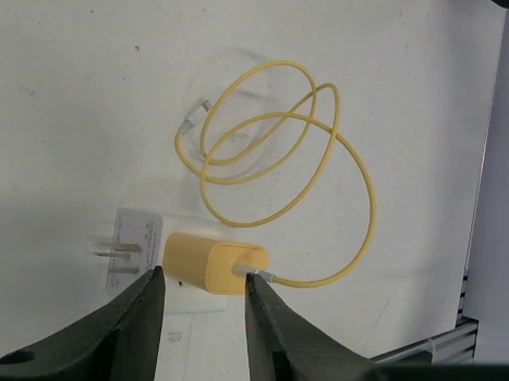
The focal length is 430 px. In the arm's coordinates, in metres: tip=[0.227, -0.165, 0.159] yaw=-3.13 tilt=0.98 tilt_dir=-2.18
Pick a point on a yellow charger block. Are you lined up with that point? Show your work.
Yellow charger block: pixel (198, 260)
Going straight down, the gripper lands at: (53, 232)
Gap right in the picture ≈ 0.042 m
Gap up in the picture ≈ -0.008 m
Picture right, in the arm's axes = (cos(yaw), sin(yaw)) = (cos(-3.13), sin(-3.13)) = (-1.000, -0.012)
Picture up, in the arm's axes = (-sin(yaw), cos(yaw)) = (0.012, -1.000)
Move = gap right · picture right + gap up · picture up = 0.042 · (-1.000, -0.012) + (-0.008) · (0.012, -1.000) = (-0.042, 0.007) m
New position = tip + move = (0.227, -0.165) + (-0.042, 0.007) = (0.185, -0.158) m
Distance to move = √((-0.042)² + 0.007²) = 0.043 m
Lined up (within 0.02 m)? 0.043 ≥ 0.02, so no
